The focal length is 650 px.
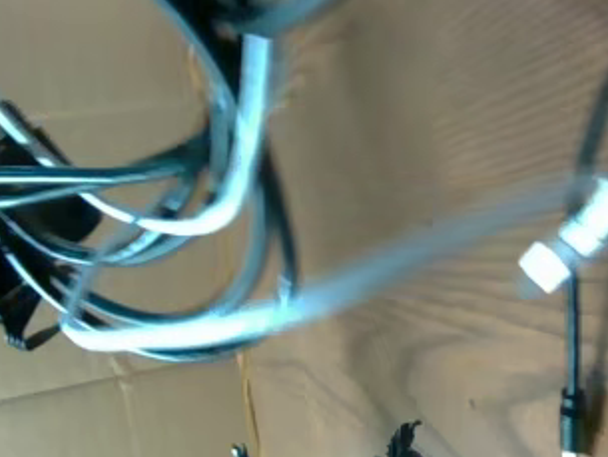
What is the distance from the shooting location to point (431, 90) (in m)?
0.313

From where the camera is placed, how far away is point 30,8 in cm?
92.8

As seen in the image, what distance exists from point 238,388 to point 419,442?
0.617 meters

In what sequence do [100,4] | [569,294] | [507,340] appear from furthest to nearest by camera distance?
[100,4] → [507,340] → [569,294]

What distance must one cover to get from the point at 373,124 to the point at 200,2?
0.268 metres

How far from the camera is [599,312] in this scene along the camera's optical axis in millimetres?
221

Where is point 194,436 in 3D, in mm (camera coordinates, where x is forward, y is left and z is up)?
(941, 163, -309)

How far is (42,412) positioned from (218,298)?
0.293 m

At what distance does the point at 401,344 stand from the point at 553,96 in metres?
0.200

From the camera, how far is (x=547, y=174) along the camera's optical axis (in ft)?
0.785

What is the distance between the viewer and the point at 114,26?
0.960 m

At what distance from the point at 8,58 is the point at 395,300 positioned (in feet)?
2.487

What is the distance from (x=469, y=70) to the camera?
28.0 cm

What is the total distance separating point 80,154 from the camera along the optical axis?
0.932 m

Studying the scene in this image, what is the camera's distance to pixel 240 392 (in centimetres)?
96.6

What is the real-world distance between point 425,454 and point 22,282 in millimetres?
259

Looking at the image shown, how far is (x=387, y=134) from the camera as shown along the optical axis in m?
0.367

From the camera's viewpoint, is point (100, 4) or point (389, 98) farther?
point (100, 4)

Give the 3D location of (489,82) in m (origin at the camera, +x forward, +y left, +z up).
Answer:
(0.267, -0.075, 0.059)

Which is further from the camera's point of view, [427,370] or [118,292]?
[118,292]

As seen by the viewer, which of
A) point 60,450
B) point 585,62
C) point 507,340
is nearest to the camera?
point 585,62

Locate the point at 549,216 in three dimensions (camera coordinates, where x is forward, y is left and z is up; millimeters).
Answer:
(241, -91, 4)

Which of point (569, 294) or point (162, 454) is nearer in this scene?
point (569, 294)
